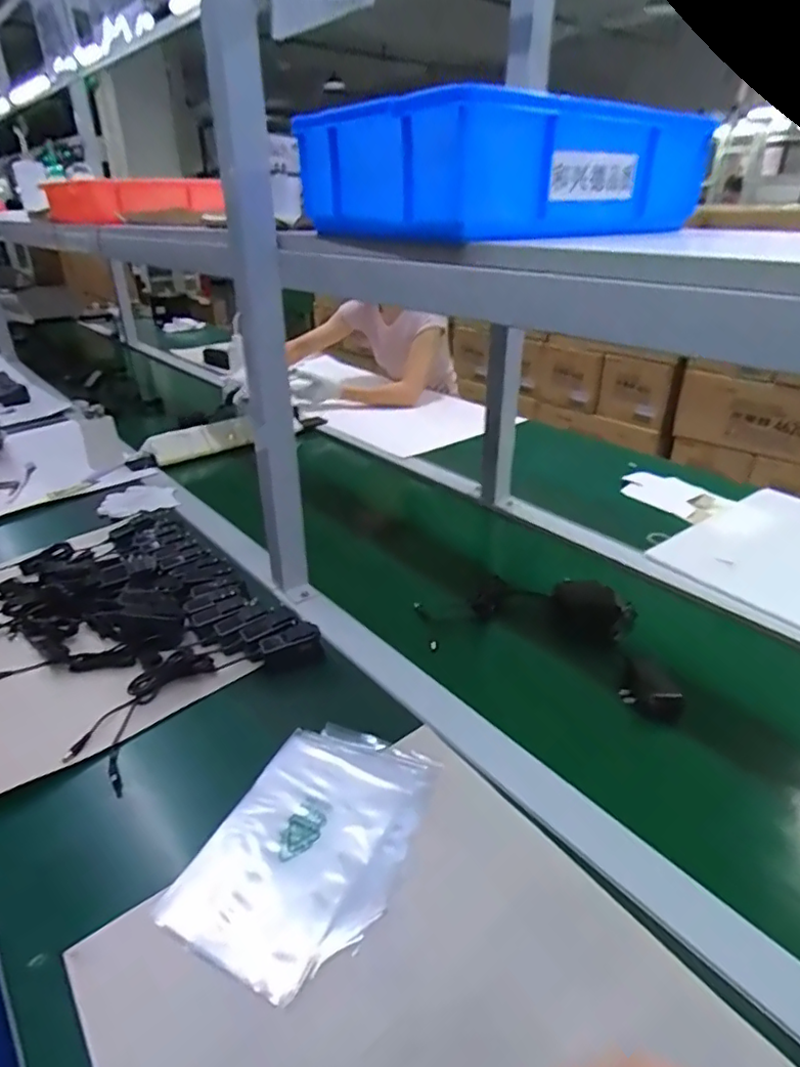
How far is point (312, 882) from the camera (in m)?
0.529
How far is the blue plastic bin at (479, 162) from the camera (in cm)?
60.5
